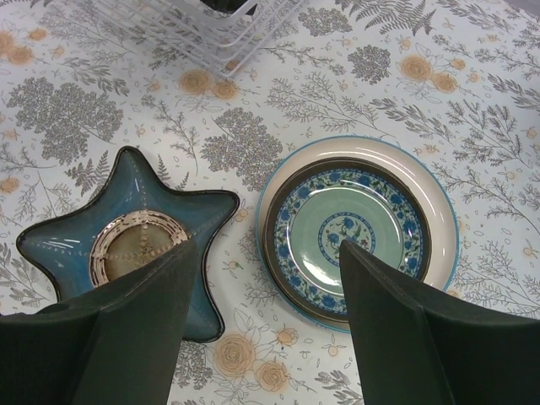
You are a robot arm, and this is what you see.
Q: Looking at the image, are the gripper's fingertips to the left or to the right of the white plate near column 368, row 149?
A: left
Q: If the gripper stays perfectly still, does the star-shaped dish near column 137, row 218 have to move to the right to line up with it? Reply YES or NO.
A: YES
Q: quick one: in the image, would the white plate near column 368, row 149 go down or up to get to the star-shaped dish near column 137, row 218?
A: down
